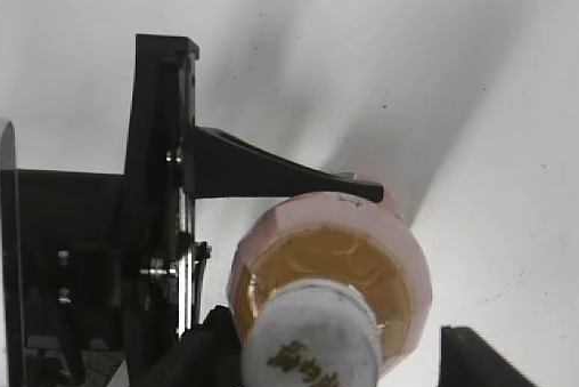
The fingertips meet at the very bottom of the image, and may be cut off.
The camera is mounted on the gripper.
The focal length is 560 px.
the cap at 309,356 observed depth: 11.1 centimeters
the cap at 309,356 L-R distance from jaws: 0.4 centimeters left
